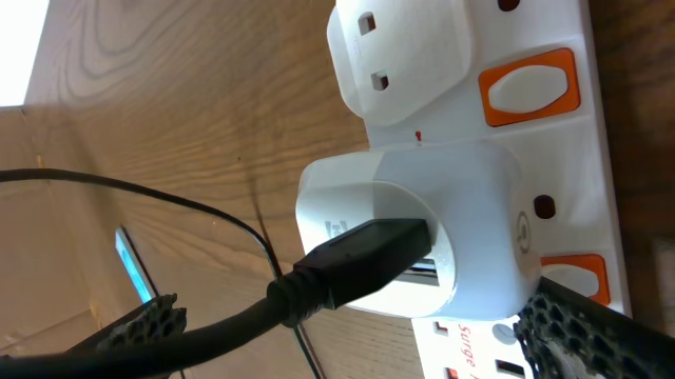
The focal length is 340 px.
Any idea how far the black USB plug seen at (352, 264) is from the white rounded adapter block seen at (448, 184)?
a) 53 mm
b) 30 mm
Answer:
b
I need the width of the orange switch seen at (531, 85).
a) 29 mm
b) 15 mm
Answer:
b
